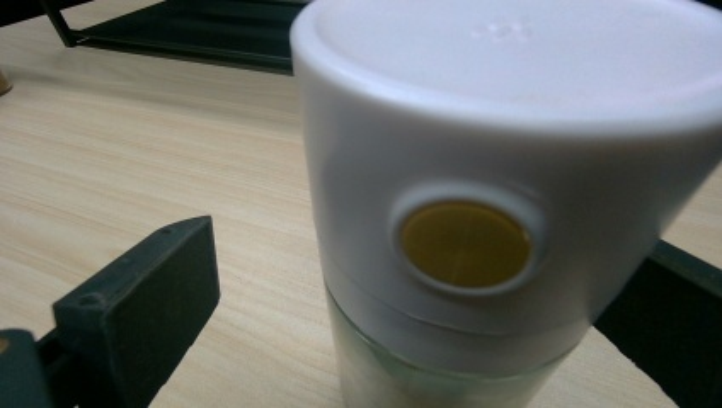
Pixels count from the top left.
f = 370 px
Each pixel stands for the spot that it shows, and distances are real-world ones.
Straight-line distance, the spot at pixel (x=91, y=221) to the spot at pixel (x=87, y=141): 3.7 inches.
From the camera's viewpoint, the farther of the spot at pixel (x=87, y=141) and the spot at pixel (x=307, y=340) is the spot at pixel (x=87, y=141).
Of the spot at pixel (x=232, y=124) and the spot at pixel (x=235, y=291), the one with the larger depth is the spot at pixel (x=232, y=124).
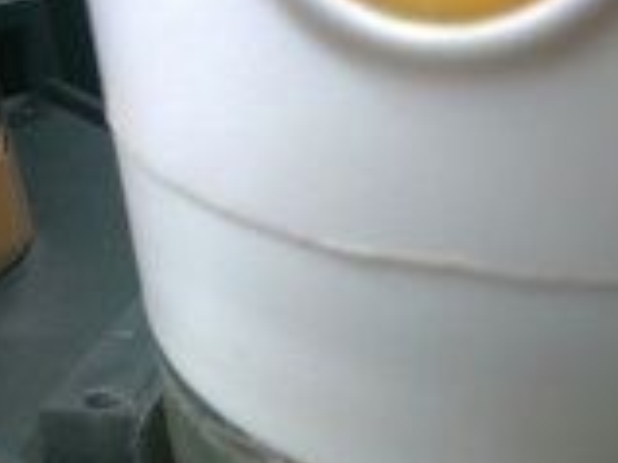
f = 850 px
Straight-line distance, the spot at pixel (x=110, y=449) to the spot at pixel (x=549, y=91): 2.0 inches.
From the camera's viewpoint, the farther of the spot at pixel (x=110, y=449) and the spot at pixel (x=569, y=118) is the spot at pixel (x=110, y=449).
